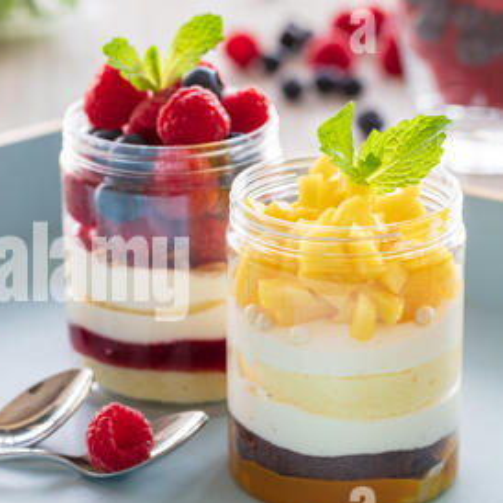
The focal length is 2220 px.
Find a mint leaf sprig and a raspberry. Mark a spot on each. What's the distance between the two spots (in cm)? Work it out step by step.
Mint leaf sprig: pixel (384, 149), depth ≈ 62.9 cm
Raspberry: pixel (193, 118), depth ≈ 67.8 cm
Offset across the image ≈ 5.3 cm
Depth offset = 67.8 − 62.9 = 4.9 cm
Total distance = √(offset across the image² + depth offset²) = √(5.3² + 4.9²) = 7.2 cm
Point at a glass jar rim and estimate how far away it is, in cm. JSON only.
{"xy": [287, 232], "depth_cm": 62.0}
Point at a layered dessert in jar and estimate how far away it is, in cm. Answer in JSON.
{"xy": [346, 322], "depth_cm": 61.4}
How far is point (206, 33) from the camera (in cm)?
70.3
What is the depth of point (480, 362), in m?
0.726
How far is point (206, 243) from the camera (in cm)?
68.7
